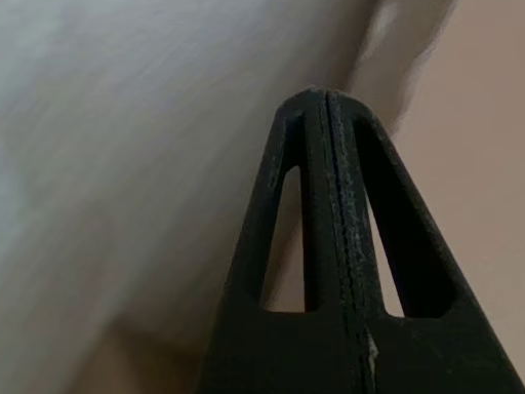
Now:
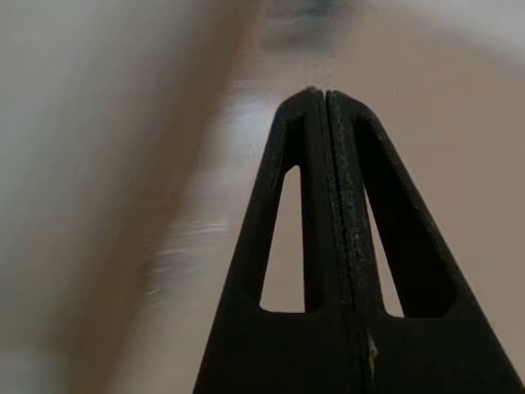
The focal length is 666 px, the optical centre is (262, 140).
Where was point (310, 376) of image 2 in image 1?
on the gripper
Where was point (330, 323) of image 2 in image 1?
on the gripper
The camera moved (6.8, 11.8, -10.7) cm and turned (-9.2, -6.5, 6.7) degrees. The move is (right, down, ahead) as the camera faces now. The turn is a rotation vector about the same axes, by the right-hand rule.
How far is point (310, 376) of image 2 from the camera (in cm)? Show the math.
Same point in image 1: it moves with the camera, so can't triangulate
Estimated depth ≈ 7.5 cm
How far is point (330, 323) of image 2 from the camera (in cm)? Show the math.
Same point in image 1: it moves with the camera, so can't triangulate
Estimated depth ≈ 8.1 cm
